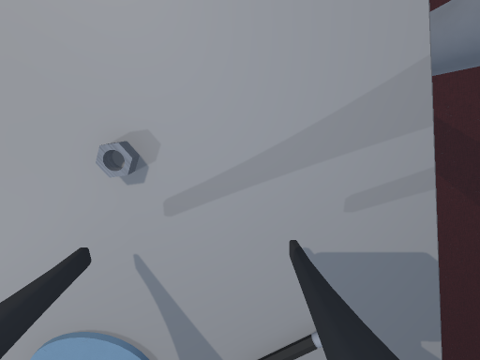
How do I reposition the tool tip sideways and up or down so it's aimed at the nut? Use metres. Round it. Count right and down as positive. -0.04, -0.04
Are the gripper fingertips closer than 0.2 meters to point (82,322)? Answer yes or no. yes
Starting from the current fingertip position, how should the arm move in the gripper frame to reach point (206,88)? Use metres. Round it. Positive means right and down and forward. 0.01, -0.07, 0.02
Shift needed to aim at point (62,327), excluding any forward motion? Use metres. Round it. Count right and down as positive. -0.09, 0.07
Say the depth of the nut. Use metres. Round it. 0.12
